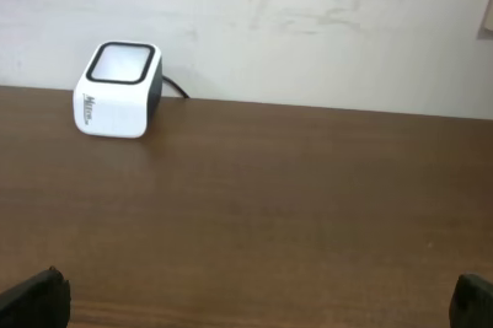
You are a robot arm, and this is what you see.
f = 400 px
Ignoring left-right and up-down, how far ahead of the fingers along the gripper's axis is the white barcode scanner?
16.0 inches

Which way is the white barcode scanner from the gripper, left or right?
left

